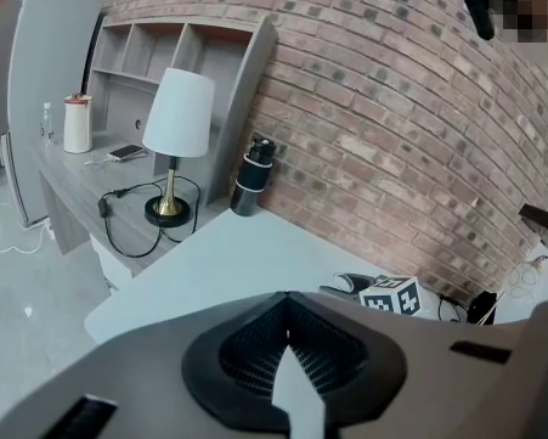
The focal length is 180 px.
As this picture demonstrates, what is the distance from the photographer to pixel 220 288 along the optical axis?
371mm

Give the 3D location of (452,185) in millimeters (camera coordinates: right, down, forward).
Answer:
(589, -102, 446)

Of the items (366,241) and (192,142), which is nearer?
(192,142)

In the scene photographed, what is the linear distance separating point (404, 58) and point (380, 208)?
48.3 cm

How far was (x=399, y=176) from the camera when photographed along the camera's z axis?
0.500 metres

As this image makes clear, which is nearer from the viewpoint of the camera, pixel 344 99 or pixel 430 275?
pixel 344 99

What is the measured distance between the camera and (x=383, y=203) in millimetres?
552

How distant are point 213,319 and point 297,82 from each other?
622 mm

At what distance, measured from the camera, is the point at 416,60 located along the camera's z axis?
1.093 ft

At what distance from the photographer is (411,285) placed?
0.807 feet

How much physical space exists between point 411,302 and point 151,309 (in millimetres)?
434

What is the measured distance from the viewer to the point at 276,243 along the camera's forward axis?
0.560 metres

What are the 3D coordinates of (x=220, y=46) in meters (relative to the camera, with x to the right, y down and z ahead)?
(-0.192, -0.577, 0.460)

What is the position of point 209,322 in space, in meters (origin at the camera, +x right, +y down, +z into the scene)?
(-0.029, 0.047, 0.076)

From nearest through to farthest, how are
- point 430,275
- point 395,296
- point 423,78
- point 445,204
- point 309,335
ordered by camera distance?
point 309,335 < point 395,296 < point 423,78 < point 445,204 < point 430,275

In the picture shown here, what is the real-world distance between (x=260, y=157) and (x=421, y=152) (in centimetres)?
49.7

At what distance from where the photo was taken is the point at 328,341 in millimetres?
75

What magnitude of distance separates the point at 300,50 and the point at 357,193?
0.500 metres

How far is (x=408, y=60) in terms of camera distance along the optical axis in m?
0.342

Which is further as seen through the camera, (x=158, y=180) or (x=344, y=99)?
(x=158, y=180)

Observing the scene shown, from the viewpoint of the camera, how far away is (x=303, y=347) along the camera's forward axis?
97mm

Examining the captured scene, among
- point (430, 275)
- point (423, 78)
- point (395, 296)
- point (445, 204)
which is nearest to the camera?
point (395, 296)

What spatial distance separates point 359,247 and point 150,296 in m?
0.648
